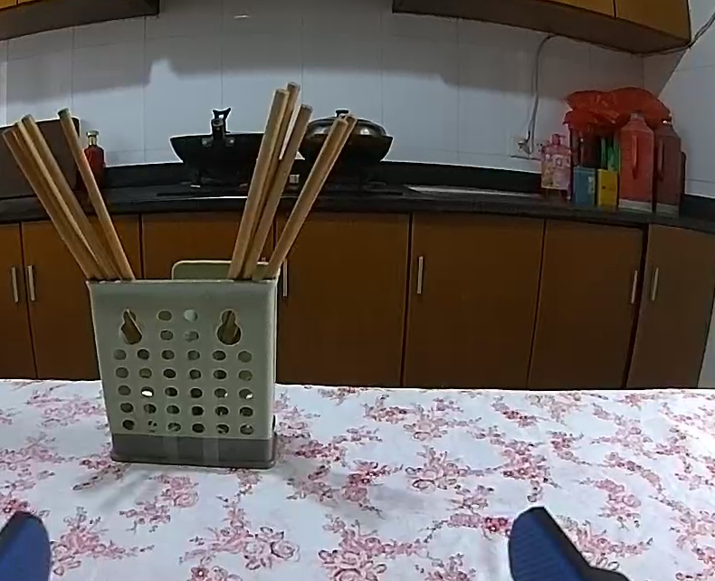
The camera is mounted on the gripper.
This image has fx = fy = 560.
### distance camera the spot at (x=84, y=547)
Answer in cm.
28.1

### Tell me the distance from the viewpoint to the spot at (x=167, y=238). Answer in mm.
1505

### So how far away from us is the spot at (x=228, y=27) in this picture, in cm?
193.0

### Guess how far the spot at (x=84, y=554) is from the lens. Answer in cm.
27.5

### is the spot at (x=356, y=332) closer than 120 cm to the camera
no

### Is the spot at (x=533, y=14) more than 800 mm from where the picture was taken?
yes

